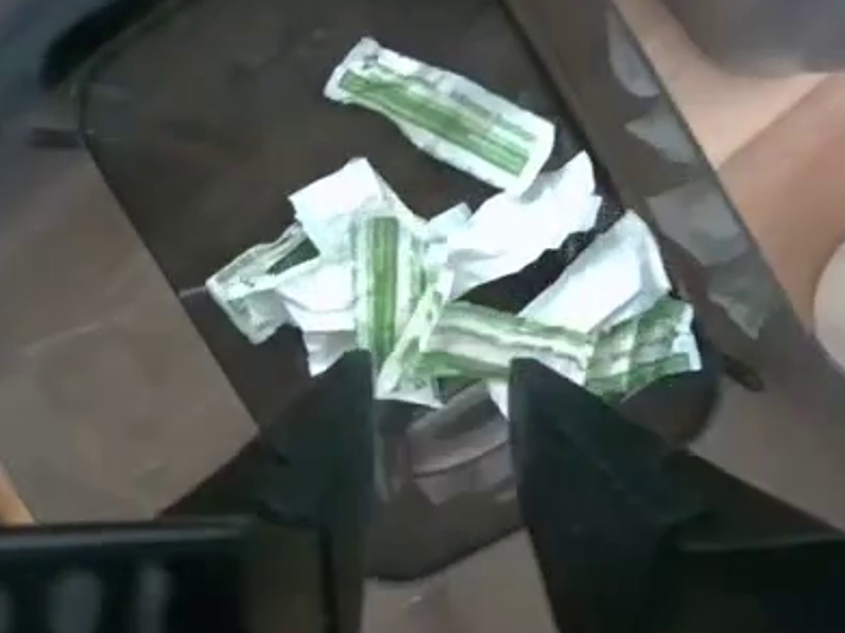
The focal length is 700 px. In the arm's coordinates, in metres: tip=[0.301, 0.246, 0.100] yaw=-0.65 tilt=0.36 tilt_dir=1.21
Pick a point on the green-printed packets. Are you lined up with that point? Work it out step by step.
Green-printed packets: pixel (441, 290)
Going straight down, the gripper lands at: (455, 335)
Error right in the picture ≈ -0.003 m
Error up in the picture ≈ 0.012 m
Picture right, in the arm's axes = (cos(yaw), sin(yaw)) = (cos(-0.65), sin(-0.65)) = (0.796, -0.605)
Picture up, in the arm's axes = (-sin(yaw), cos(yaw)) = (0.605, 0.796)
Move = error right × picture right + error up × picture up = -0.003 × (0.796, -0.605) + 0.012 × (0.605, 0.796) = (0.005, 0.011) m
New position = tip + move = (0.301, 0.246) + (0.005, 0.011) = (0.306, 0.257) m
Distance to move = √(0.005² + 0.011²) = 0.012 m
Lined up (within 0.02 m)? 0.012 < 0.02, so yes
